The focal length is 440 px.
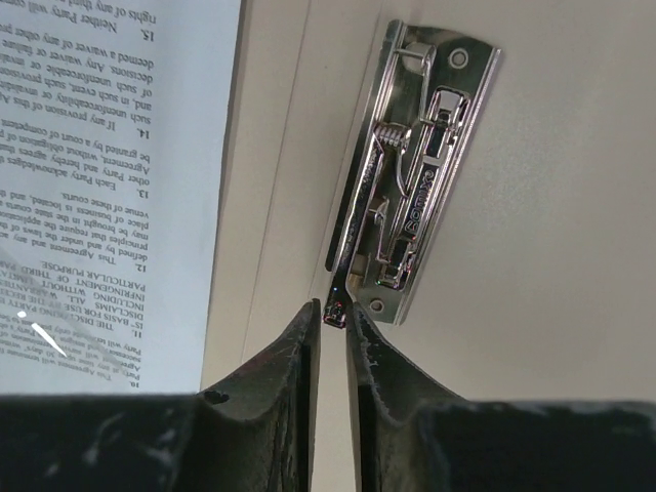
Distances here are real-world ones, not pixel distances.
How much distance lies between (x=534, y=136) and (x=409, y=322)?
0.08m

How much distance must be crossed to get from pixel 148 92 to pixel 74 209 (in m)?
0.05

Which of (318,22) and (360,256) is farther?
(360,256)

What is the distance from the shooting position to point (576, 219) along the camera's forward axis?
0.14m

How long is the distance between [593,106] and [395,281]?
8.4cm

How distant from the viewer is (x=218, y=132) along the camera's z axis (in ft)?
0.48

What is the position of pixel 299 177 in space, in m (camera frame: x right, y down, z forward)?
(-0.009, -0.023, 0.149)

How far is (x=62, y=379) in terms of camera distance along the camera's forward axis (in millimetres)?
198

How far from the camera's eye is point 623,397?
169mm

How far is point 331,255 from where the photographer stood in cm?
15.9

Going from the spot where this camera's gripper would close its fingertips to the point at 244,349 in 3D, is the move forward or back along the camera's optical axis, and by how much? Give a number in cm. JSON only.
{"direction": "forward", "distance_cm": 3.1}

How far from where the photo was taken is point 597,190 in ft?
0.46

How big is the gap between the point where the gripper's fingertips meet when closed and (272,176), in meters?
0.05

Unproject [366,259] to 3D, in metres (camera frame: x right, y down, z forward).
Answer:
(0.014, 0.005, 0.157)

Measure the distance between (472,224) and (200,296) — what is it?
0.343 ft

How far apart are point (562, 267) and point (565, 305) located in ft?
0.05

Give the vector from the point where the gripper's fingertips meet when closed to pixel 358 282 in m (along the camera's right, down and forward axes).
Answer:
(0.009, -0.008, 0.012)

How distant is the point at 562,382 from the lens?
17.0 centimetres

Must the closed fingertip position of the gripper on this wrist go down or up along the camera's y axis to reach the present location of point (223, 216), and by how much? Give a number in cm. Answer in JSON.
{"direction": "up", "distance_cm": 3.2}

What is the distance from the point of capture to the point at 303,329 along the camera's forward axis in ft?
0.37

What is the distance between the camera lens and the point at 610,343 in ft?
0.53

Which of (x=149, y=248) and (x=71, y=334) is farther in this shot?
(x=71, y=334)

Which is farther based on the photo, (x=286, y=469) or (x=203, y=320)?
(x=203, y=320)

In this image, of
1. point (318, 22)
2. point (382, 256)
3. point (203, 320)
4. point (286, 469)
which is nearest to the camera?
point (286, 469)

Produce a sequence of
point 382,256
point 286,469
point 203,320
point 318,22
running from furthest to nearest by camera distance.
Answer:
1. point 203,320
2. point 382,256
3. point 318,22
4. point 286,469

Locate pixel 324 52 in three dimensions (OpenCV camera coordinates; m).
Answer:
(-0.001, -0.058, 0.134)

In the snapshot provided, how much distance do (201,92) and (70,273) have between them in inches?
3.57
